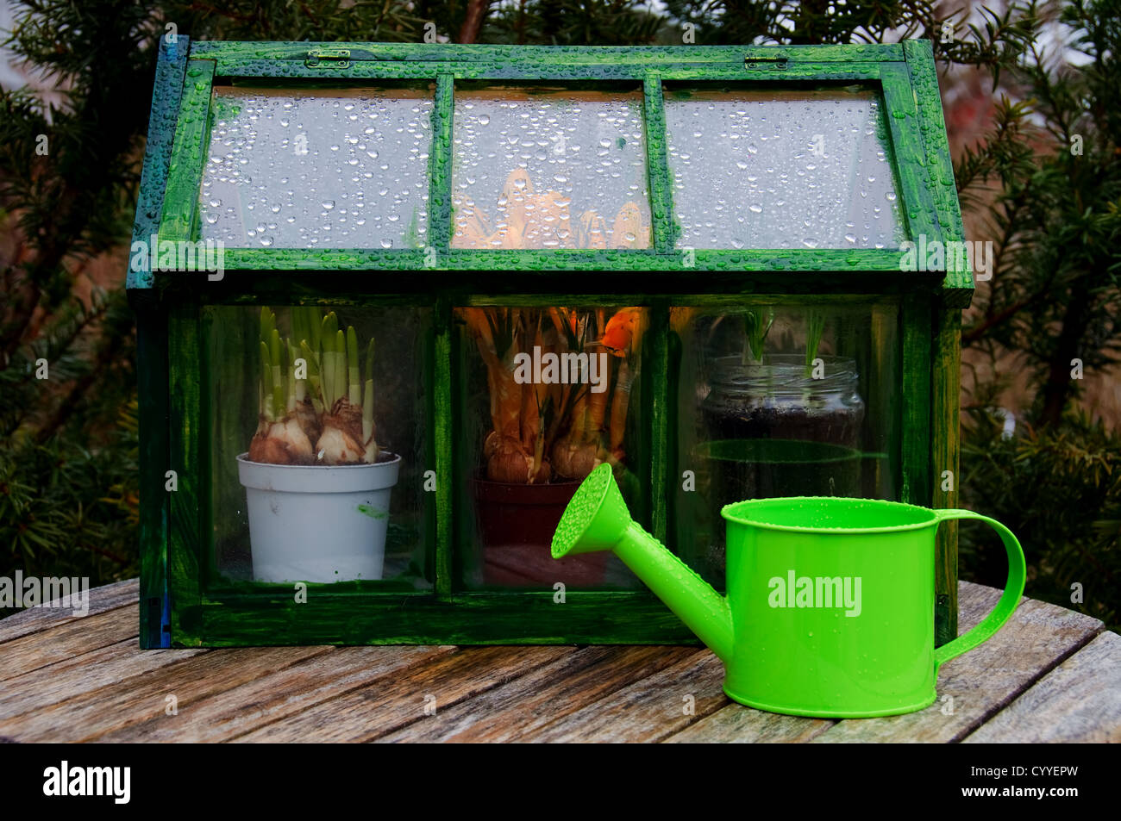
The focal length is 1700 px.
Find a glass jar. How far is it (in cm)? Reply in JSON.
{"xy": [778, 435], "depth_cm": 111.6}
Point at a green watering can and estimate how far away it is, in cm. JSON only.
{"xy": [805, 595], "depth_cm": 97.2}
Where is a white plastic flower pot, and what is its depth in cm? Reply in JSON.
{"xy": [317, 519], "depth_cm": 111.0}
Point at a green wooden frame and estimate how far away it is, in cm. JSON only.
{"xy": [492, 278], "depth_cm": 108.6}
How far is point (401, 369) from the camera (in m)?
1.114
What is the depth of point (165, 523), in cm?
109.3
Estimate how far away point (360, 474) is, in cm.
111.1
